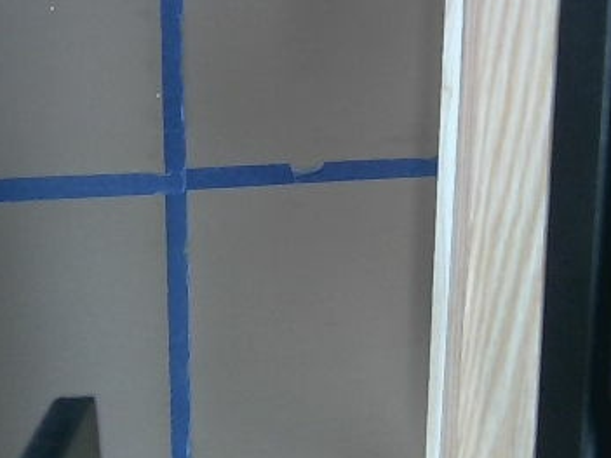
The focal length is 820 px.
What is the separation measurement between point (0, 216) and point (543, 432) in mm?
255

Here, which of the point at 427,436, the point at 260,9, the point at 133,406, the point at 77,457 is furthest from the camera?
the point at 427,436

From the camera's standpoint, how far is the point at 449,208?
1.285 feet

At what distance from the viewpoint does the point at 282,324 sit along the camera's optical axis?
0.39 metres

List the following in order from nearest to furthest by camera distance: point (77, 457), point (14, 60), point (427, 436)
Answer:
point (77, 457) → point (14, 60) → point (427, 436)

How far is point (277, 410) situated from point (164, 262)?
96mm

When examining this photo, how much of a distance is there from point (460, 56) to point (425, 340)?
143mm

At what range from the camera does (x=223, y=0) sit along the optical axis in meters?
0.34

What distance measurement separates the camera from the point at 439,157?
1.298ft

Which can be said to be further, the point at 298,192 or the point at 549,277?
the point at 298,192

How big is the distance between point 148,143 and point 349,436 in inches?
7.16

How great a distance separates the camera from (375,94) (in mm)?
377

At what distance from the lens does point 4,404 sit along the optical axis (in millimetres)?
350

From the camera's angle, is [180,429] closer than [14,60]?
No

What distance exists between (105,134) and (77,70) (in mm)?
29

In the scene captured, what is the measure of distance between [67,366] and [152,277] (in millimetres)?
54

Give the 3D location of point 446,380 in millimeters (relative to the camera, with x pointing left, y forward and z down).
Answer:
(-70, 407, 75)

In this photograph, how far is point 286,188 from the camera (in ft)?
1.22

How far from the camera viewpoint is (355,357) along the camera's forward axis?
407 millimetres

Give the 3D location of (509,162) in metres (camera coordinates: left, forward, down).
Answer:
(-0.053, 0.215, -0.017)

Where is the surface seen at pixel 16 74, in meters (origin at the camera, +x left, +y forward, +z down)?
(0.115, 0.321, -0.062)

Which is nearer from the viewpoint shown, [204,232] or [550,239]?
[550,239]

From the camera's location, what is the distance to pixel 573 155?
131 millimetres
